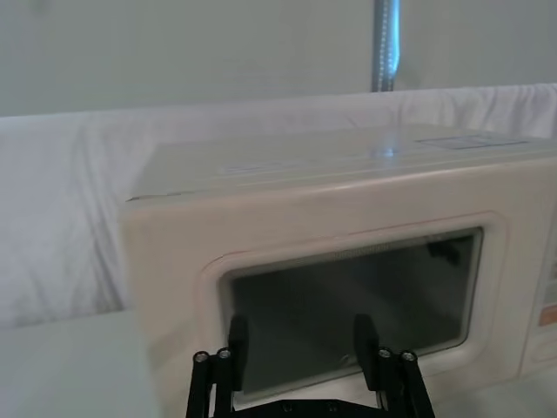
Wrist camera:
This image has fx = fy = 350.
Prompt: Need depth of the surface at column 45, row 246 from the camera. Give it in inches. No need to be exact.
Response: 22 inches.

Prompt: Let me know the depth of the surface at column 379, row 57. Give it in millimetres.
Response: 826 millimetres.

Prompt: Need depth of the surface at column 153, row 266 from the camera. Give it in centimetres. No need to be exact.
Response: 21 centimetres.

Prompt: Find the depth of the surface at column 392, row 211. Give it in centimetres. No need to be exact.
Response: 25 centimetres.

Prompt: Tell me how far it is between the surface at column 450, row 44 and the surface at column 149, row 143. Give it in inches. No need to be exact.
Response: 31 inches.

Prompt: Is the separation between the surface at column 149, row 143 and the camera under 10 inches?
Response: No.

